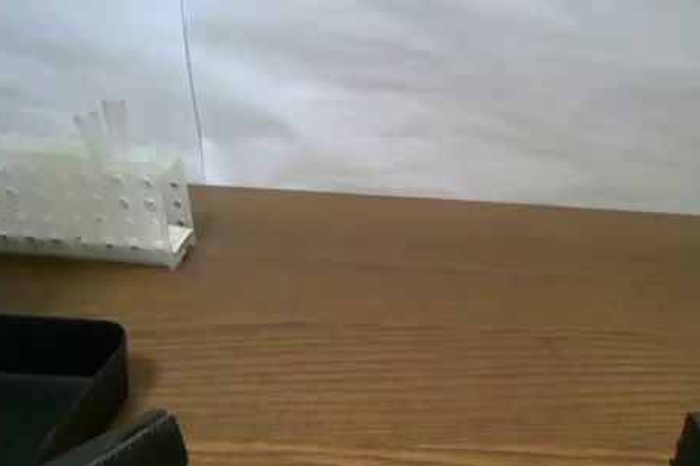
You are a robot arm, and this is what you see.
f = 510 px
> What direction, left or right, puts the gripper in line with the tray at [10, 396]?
left
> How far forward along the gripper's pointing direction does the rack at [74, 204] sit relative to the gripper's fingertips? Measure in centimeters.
about 32.2 cm
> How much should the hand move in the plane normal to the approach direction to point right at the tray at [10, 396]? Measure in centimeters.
left by 26.6 cm and down by 13.9 cm
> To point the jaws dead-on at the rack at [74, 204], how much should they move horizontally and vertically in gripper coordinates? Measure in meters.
left by 0.299 m and down by 0.066 m
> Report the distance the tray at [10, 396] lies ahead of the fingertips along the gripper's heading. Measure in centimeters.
about 16.9 cm
